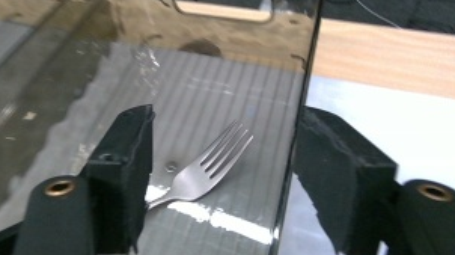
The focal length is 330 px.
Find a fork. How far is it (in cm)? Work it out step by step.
Location: (196, 180)
Opposite edges: (191, 163), (215, 186)
Size in pixels = √((215 - 191)² + (186 - 163)²) = 33 px
Real size ≈ 2.2 cm
Distance from the camera = focal length × real size / size in pixels = 330 × 2.2 / 33 = 22.0 cm
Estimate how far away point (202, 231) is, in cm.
20.1
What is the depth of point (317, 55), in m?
0.284
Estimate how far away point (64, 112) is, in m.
0.229
